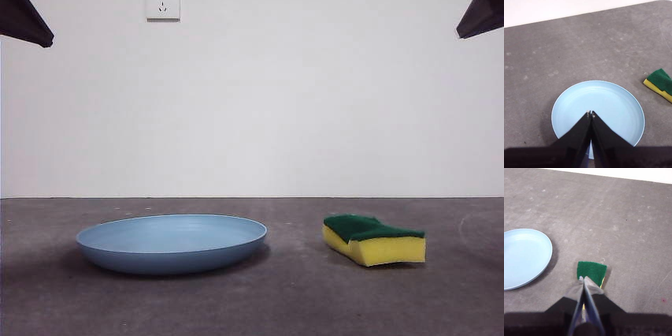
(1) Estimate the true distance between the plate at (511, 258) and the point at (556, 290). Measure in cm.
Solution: 15.7
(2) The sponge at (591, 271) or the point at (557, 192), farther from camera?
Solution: point at (557, 192)
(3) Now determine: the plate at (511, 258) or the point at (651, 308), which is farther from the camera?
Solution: plate at (511, 258)
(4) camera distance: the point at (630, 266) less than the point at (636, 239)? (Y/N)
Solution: Y.
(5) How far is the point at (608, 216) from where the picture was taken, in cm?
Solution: 52.5
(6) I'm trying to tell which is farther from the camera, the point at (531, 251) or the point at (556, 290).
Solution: point at (531, 251)
